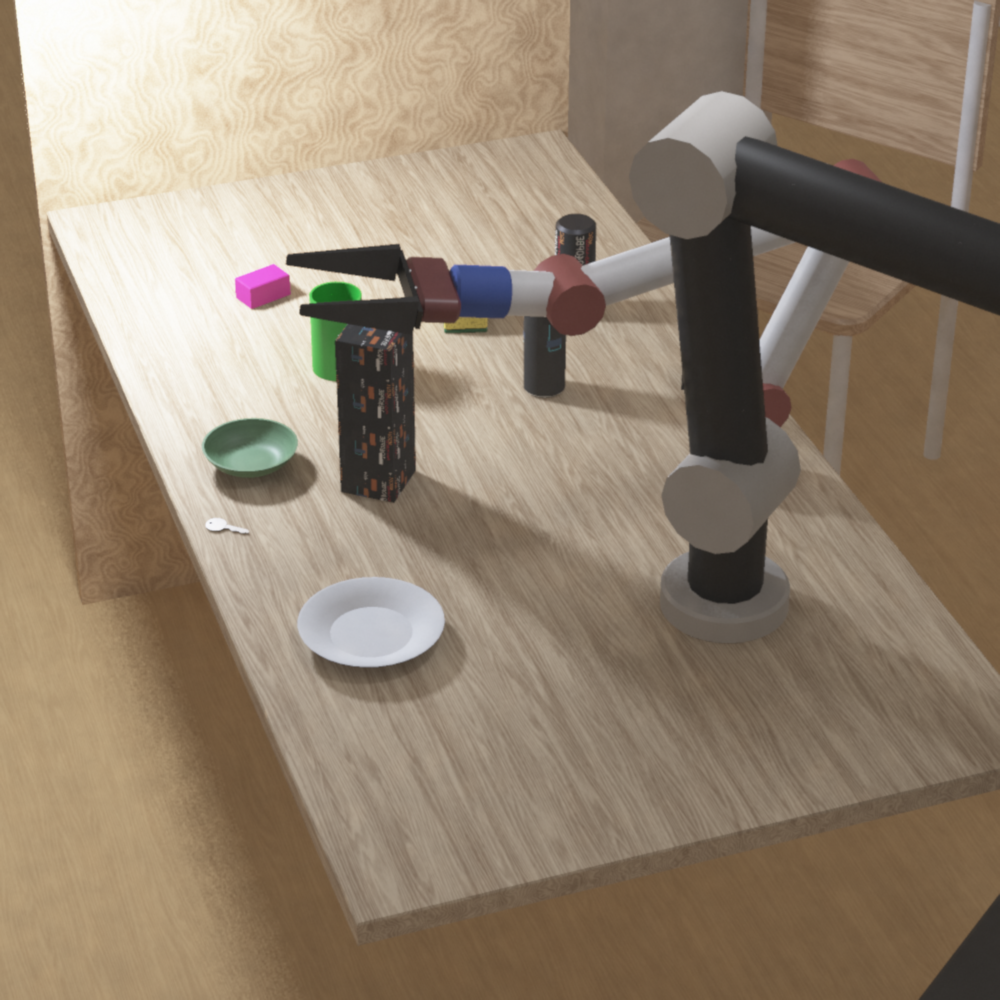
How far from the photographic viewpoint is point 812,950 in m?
3.517

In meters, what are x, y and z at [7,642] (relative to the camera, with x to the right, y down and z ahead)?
(-0.749, 0.217, 4.055)

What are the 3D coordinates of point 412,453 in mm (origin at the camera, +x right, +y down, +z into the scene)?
(-105, -56, 3186)

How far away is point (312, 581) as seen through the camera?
3.029 metres

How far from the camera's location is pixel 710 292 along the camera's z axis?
2732mm

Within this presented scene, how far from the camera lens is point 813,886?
3.617m

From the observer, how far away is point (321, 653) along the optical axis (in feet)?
9.481

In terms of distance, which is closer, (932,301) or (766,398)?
(766,398)

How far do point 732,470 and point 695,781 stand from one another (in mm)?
334

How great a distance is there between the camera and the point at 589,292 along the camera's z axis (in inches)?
113.83

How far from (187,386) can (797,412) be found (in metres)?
1.518

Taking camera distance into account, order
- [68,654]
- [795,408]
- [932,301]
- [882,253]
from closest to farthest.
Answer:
1. [882,253]
2. [68,654]
3. [795,408]
4. [932,301]

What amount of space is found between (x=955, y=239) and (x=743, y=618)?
21.53 inches

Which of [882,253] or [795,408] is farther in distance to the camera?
[795,408]

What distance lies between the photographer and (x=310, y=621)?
2944mm

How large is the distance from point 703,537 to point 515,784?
0.350 metres

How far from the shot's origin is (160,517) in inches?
161.04

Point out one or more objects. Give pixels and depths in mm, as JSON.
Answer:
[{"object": "bowl", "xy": [250, 446], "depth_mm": 3247}, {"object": "box", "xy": [375, 411], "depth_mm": 3090}]
